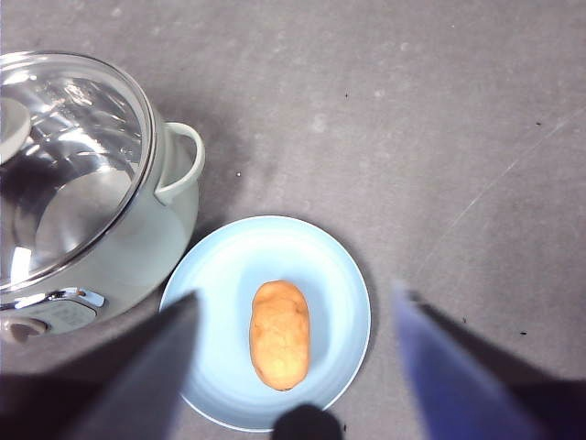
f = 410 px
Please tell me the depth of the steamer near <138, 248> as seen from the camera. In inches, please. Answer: 13.5
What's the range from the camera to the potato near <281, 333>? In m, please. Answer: 0.345
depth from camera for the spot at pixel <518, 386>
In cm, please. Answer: 7.5
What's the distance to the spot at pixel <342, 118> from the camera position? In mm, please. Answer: 502
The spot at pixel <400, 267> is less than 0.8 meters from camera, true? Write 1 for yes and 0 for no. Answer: 1
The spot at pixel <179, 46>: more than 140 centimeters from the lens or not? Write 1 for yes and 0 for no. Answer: 0
